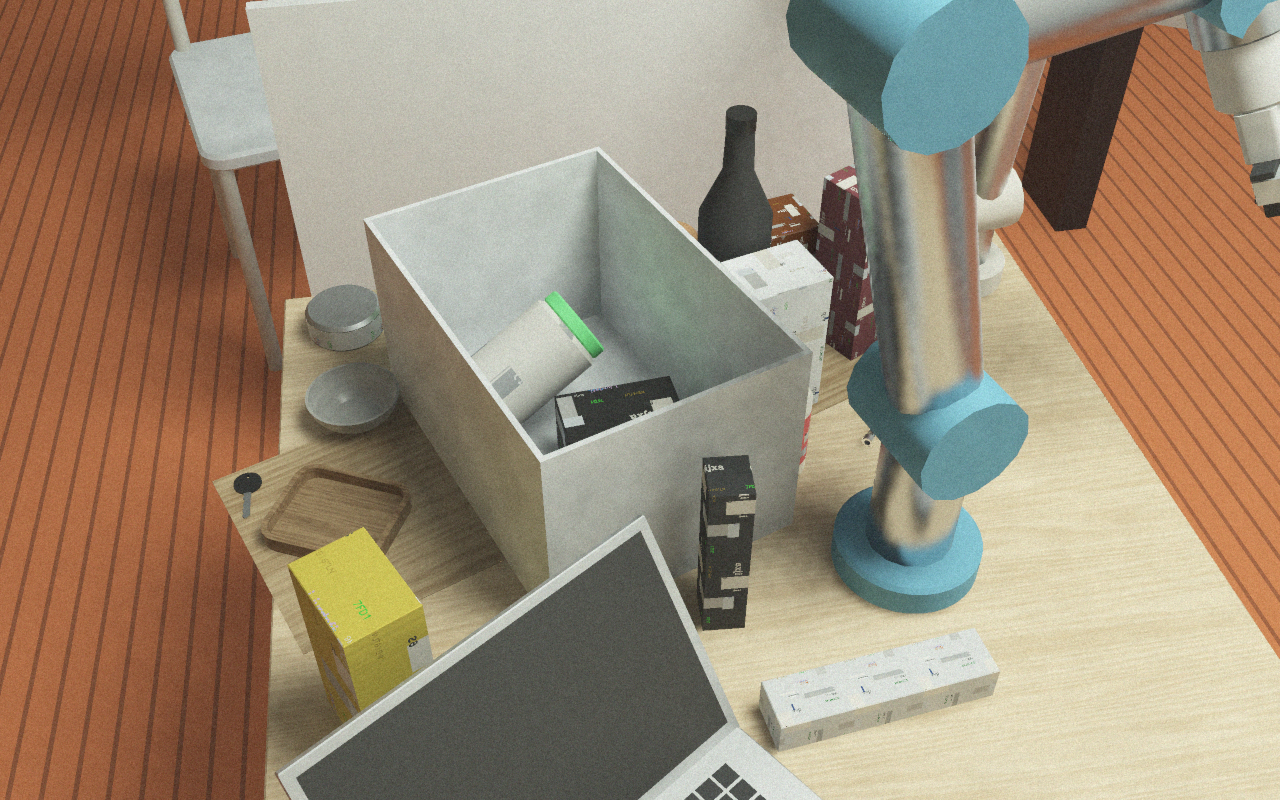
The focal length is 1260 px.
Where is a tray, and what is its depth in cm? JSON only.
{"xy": [334, 510], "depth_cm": 122.9}
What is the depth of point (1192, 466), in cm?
213.6
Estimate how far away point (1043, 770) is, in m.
1.02
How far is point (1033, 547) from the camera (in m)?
1.20
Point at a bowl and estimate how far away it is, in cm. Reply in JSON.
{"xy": [352, 397], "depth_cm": 134.5}
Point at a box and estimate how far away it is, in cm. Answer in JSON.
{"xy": [877, 689], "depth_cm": 103.8}
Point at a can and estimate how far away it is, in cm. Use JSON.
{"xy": [344, 318], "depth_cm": 139.7}
